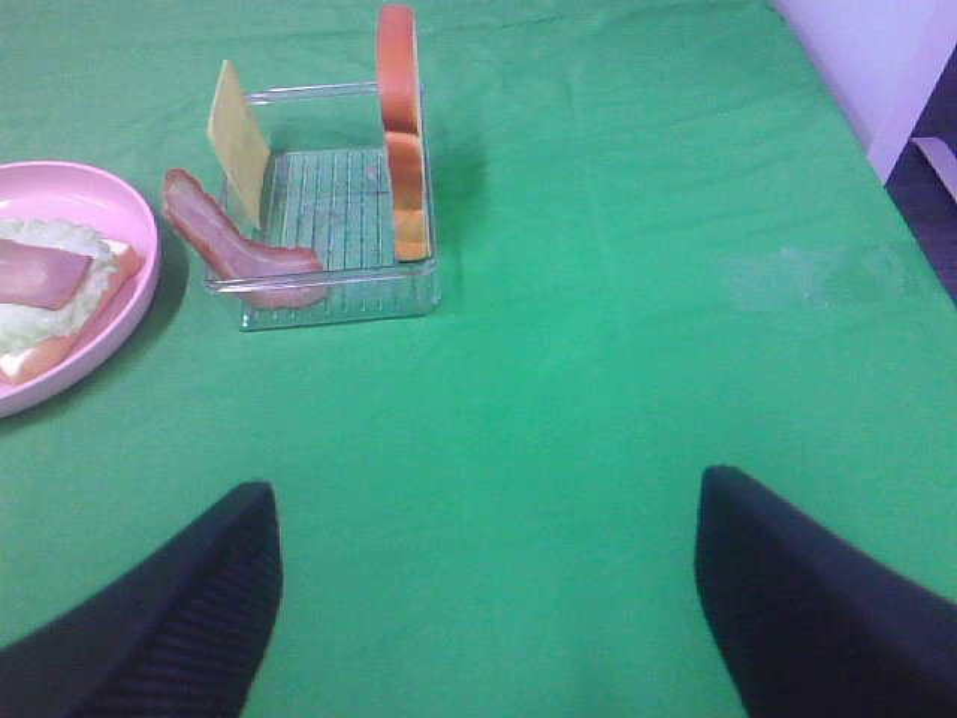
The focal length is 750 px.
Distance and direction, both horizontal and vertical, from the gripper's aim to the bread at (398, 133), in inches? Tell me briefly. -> Approximately 1.5 in to the left and 1.1 in up.
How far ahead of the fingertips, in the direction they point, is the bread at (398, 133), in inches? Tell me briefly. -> 12.8 in ahead.
